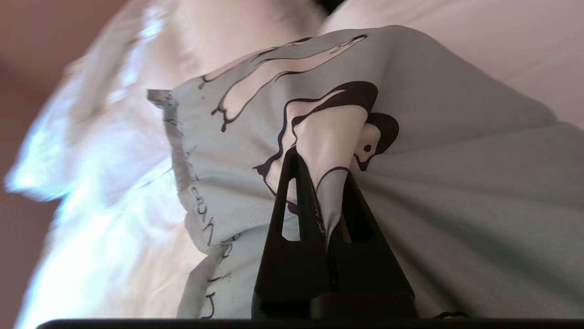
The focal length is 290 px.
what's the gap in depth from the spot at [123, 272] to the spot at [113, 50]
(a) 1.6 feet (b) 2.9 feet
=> (a)
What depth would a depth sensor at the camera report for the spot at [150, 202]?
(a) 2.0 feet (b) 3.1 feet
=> (b)
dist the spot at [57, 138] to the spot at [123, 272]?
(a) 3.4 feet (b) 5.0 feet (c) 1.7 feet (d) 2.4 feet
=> (d)
